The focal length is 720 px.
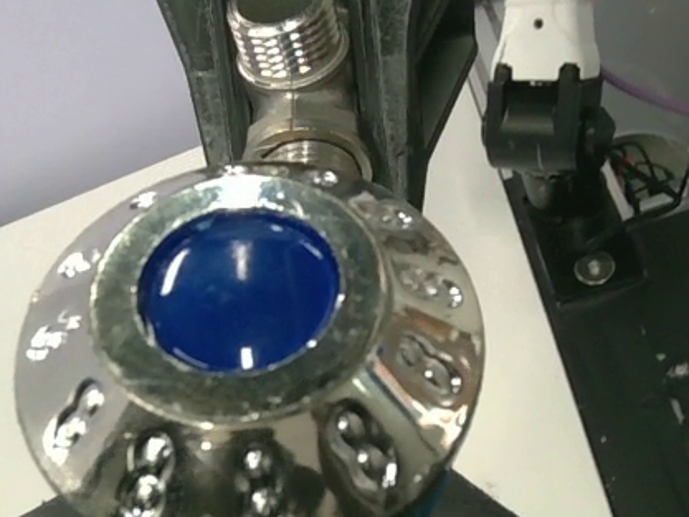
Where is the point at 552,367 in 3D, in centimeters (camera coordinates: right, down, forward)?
(15.9, 8.4, 55.1)

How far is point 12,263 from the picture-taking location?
2.823ft

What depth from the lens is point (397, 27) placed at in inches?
5.66

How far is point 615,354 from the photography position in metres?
0.536

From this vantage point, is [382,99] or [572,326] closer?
[382,99]

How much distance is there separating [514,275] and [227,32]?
491mm

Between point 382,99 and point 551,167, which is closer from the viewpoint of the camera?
point 382,99

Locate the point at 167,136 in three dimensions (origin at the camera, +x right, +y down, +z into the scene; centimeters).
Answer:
(-22.0, -15.0, 89.5)

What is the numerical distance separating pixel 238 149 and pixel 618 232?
495 mm

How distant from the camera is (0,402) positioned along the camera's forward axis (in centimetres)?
73.7

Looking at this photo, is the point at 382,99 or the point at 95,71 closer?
the point at 382,99

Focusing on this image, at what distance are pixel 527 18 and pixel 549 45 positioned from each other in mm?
23

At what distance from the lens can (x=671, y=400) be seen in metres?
0.504

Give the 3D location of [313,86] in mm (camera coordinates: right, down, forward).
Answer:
(-6, -32, 139)

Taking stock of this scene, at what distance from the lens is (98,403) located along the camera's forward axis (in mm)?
54

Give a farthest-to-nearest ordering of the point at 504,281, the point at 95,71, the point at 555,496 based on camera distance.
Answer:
the point at 95,71
the point at 504,281
the point at 555,496

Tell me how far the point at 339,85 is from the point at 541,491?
435 mm

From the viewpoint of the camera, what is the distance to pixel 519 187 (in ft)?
2.120

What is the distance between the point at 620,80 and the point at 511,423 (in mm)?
346

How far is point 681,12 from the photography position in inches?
27.66

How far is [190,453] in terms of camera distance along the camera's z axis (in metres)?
0.052

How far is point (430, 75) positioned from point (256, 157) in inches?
2.60

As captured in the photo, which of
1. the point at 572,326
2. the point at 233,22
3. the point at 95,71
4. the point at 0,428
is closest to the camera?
the point at 233,22
